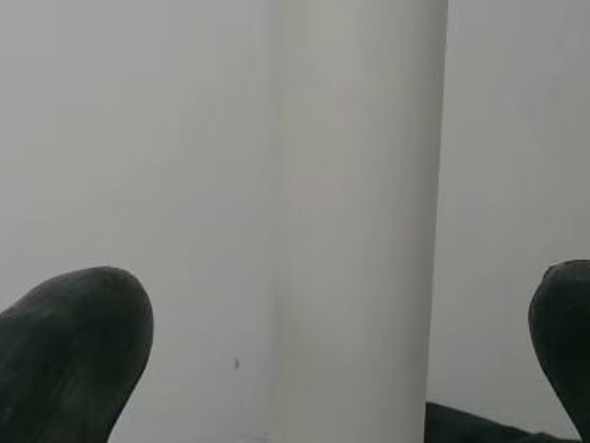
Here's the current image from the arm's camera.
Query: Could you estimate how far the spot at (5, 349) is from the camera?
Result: 2.7 inches
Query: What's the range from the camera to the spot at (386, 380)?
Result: 3.5 inches
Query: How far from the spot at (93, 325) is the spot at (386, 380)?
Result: 1.6 inches
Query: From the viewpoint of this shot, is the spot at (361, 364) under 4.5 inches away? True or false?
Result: true
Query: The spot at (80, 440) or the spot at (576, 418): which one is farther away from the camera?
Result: the spot at (576, 418)
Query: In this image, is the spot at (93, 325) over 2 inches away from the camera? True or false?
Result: true
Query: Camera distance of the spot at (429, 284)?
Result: 3.5 inches
